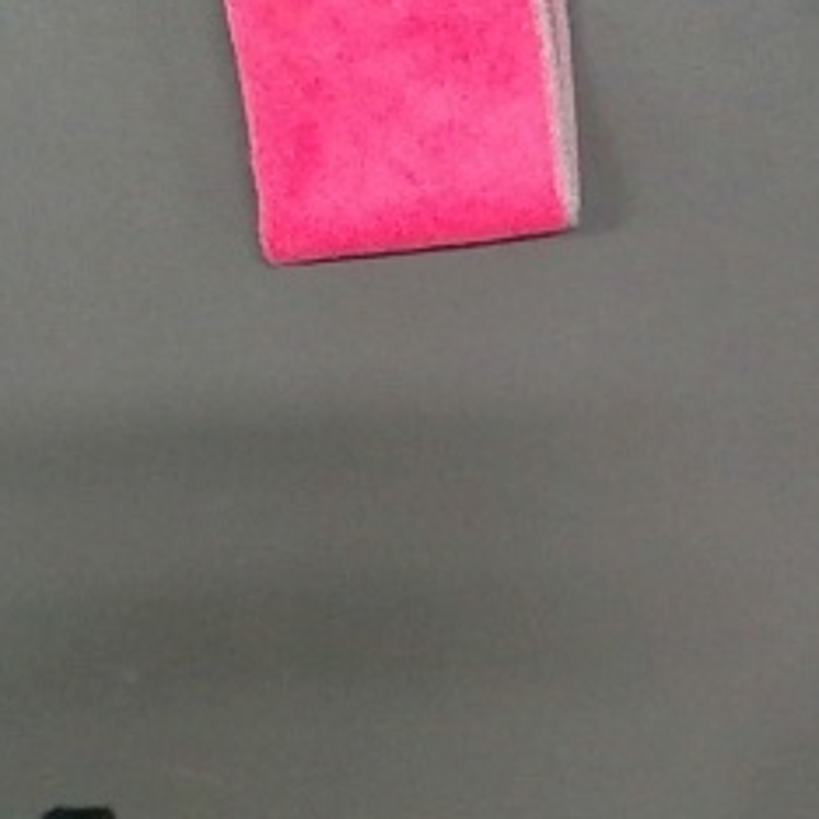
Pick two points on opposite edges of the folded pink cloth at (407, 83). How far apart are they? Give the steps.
Physical size: about 12.3 cm
Endpoints: (244, 103), (571, 65)
Size in pixels = sqrt((571 - 244)^2 + (103 - 65)^2) = 329 px
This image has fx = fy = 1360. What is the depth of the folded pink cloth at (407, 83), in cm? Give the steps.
Depth = focal length * physical size / size in pixels = 1360 * 12.3 / 329 = 50.8 cm
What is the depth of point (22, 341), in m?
0.55
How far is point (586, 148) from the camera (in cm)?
52.3
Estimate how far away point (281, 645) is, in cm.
57.4
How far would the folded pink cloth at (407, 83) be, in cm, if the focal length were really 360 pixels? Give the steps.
Depth = focal length * physical size / size in pixels = 360 * 12.3 / 329 = 13.5 cm
